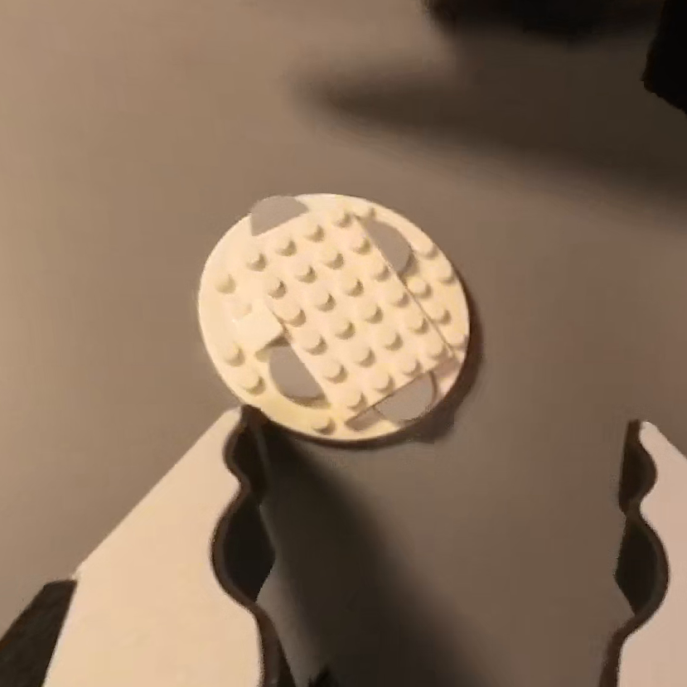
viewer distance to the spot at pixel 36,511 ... 141 mm.
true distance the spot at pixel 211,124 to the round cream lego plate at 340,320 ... 63 mm.
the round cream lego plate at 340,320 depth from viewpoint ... 161 mm.
